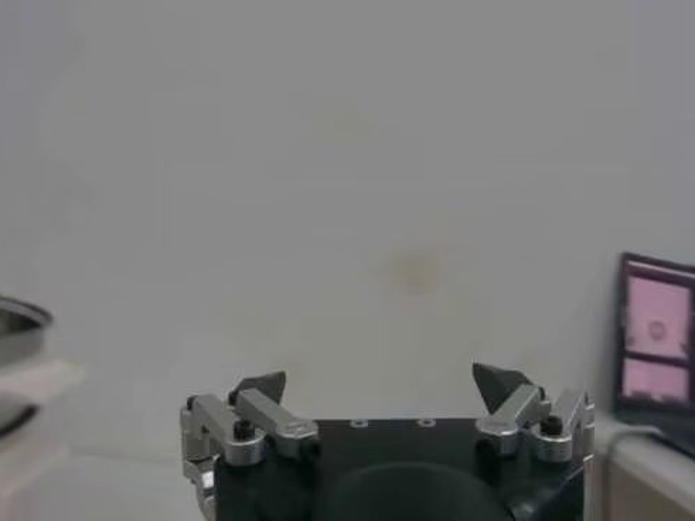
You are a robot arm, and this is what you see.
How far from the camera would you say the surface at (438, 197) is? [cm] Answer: 71.2 centimetres.
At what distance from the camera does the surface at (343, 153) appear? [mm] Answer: 697 millimetres.
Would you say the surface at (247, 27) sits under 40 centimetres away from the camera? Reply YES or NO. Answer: NO.
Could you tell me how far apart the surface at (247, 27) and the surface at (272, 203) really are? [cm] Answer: 25.8 centimetres.
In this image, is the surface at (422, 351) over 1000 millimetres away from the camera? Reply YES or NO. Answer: NO.
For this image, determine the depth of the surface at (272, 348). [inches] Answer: 26.5 inches.
